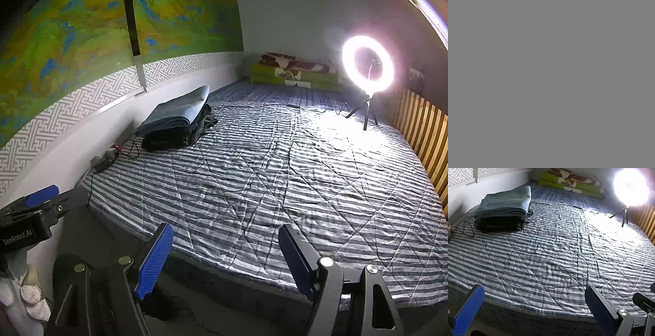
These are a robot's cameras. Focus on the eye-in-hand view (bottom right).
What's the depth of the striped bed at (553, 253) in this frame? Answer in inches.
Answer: About 21.0 inches
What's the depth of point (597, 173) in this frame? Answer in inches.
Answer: About 75.4 inches
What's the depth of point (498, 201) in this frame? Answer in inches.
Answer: About 23.2 inches
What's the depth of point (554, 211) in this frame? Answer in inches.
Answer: About 36.0 inches
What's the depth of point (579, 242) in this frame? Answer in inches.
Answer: About 24.9 inches
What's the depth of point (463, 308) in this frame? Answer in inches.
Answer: About 2.8 inches
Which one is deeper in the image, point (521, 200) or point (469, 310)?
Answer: Point (521, 200)
